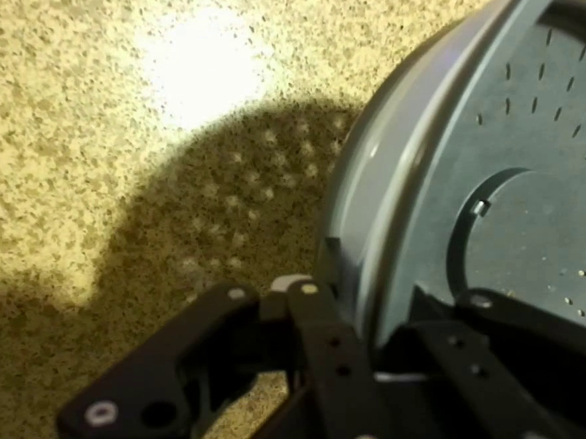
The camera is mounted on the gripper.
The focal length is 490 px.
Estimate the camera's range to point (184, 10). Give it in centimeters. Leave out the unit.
29.9

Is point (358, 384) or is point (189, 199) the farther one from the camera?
point (189, 199)

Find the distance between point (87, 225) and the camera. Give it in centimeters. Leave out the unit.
28.9

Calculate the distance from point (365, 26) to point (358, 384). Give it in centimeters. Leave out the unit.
31.5

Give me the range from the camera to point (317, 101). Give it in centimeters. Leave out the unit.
34.2

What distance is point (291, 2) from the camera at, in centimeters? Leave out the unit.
32.7

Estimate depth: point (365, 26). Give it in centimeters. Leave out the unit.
35.1

